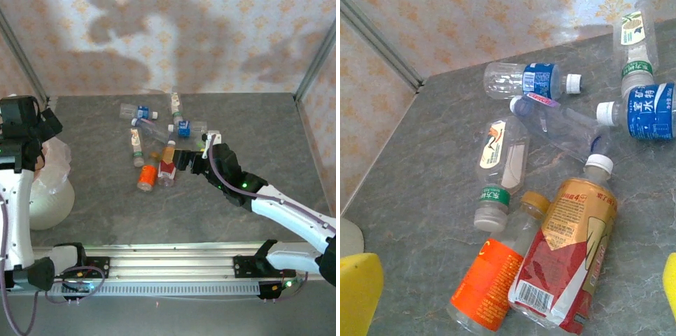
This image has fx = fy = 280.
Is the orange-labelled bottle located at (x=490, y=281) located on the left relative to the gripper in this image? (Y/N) Y
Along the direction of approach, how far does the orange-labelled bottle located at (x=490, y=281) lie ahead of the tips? 0.133 m
